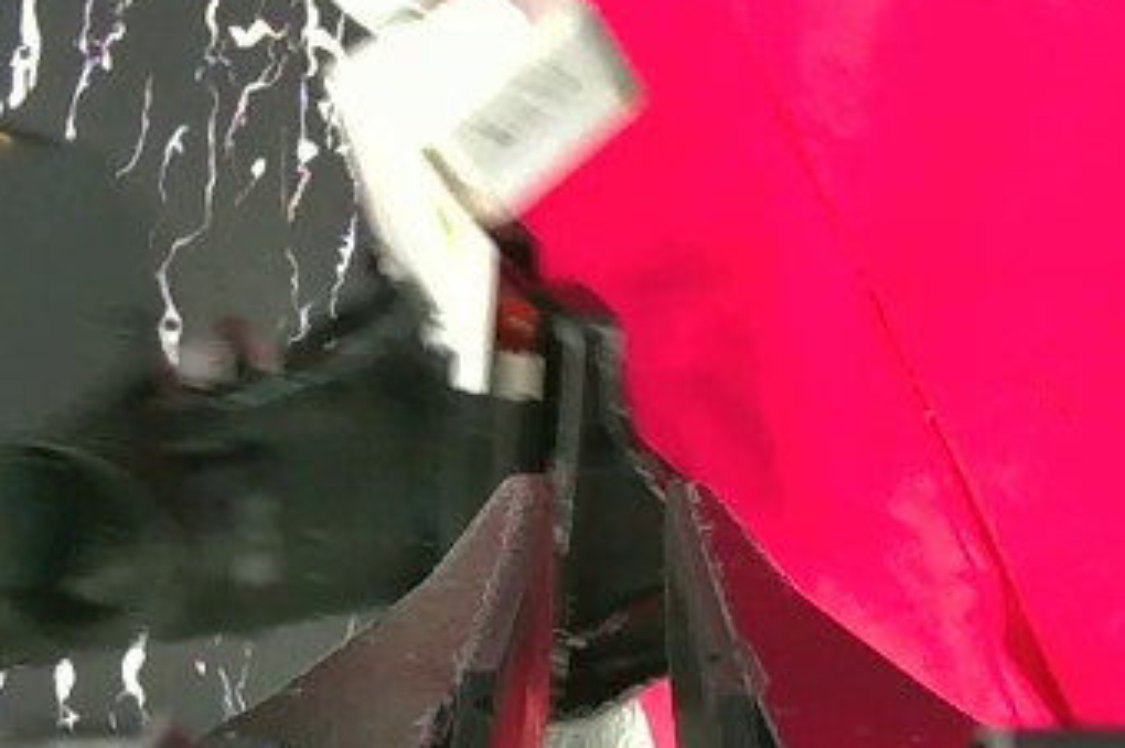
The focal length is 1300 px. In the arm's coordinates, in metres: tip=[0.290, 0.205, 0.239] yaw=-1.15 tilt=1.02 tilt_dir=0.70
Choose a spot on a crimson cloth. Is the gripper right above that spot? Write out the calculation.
Crimson cloth: pixel (947, 236)
Going straight down, the gripper lands at: (954, 478)
Offset right in the image ≈ 0.001 m
Offset up in the image ≈ 0.065 m
Image right, in the arm's axes = (cos(yaw), sin(yaw)) = (cos(-1.15), sin(-1.15)) = (0.408, -0.913)
Image up, in the arm's axes = (-sin(yaw), cos(yaw)) = (0.913, 0.408)
Move = offset right · image right + offset up · image up = 0.001 · (0.408, -0.913) + 0.065 · (0.913, 0.408) = (0.060, 0.026) m
Goal = tip + move = (0.290, 0.205) + (0.060, 0.026) = (0.350, 0.231) m
Distance to move = √(0.060² + 0.026²) = 0.065 m
Lined up (within 0.02 m)? 0.065 ≥ 0.02, so no
